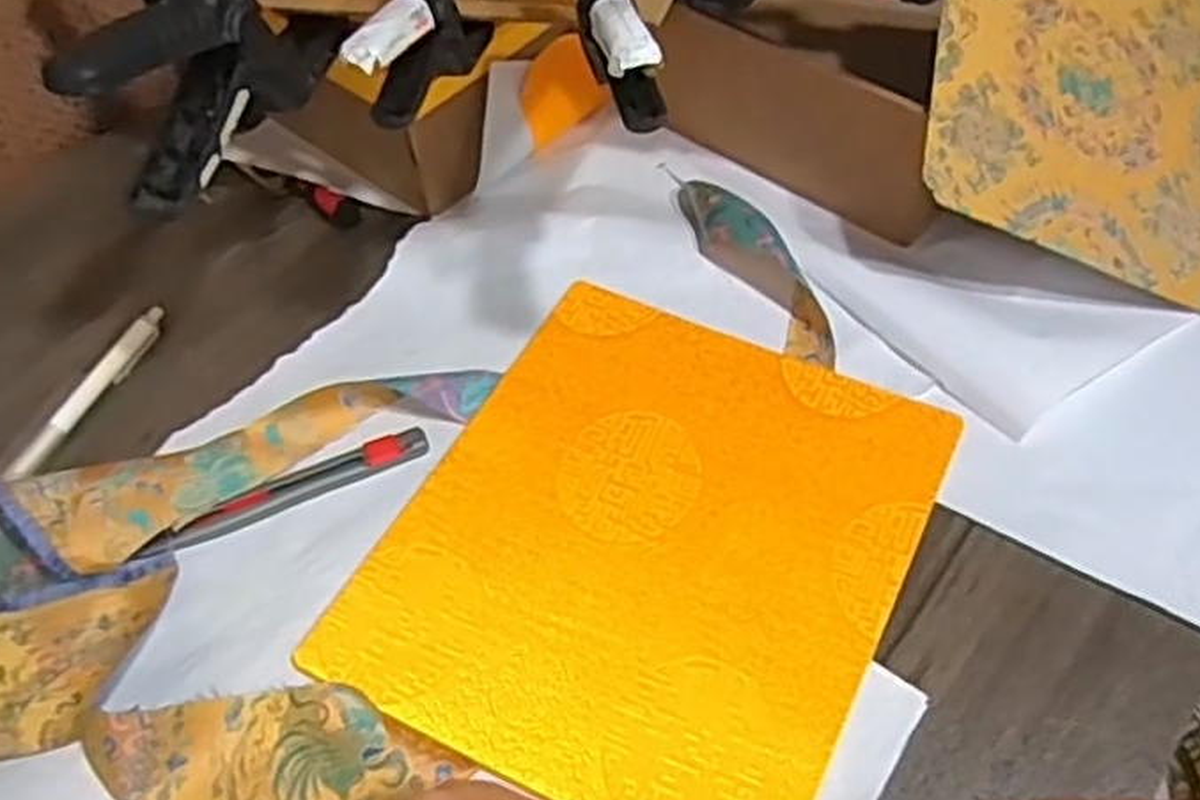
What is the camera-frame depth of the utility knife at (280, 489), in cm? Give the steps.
Edges: (138, 552), (426, 436)
Physical size across the view ≈ 14.7 cm
Size in the image = sqrt((426 - 138)^2 + (552 - 436)^2) = 310 px
Focal length ≈ 1040 px
Distance from the camera = focal length * physical size / size in the image = 1040 * 14.7 / 310 = 49.3 cm
